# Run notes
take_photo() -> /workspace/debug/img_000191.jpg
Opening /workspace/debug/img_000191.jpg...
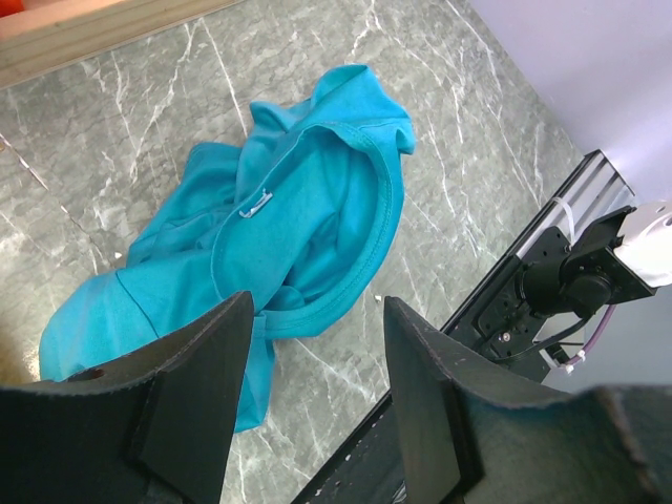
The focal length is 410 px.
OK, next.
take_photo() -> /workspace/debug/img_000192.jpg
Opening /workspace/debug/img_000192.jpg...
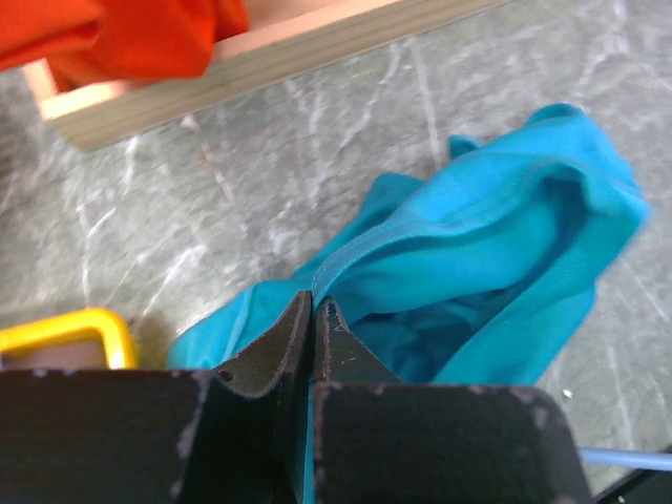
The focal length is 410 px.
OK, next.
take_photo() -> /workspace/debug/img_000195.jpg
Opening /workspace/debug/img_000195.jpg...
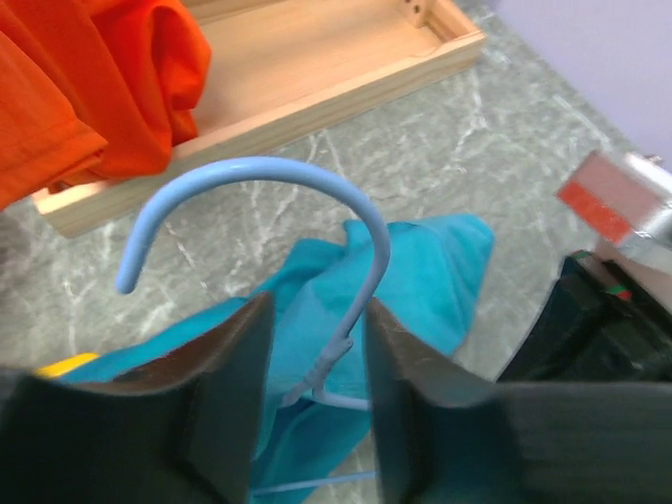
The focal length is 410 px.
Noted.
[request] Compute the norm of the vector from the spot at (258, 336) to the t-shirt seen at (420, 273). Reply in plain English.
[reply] About 244 millimetres apart.
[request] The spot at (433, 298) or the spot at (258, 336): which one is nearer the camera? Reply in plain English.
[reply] The spot at (258, 336) is nearer the lens.
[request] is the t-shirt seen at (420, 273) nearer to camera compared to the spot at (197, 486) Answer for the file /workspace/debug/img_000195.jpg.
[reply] No.
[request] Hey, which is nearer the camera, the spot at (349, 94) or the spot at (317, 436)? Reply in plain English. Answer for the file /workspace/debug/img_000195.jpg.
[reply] The spot at (317, 436) is the nearer one.
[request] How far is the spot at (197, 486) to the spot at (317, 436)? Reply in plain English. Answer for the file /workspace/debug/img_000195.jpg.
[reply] Somewhere around 252 millimetres.
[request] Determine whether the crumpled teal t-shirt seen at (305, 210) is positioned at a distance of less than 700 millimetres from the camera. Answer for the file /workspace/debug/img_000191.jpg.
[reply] Yes.
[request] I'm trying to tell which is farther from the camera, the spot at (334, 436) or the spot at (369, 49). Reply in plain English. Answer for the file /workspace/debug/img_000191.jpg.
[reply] The spot at (369, 49) sits farther back.
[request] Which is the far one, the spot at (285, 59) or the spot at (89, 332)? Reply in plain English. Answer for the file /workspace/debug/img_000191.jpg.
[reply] Farther: the spot at (285, 59)
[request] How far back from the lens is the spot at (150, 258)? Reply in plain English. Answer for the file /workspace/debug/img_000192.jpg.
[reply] It's 319 millimetres away.
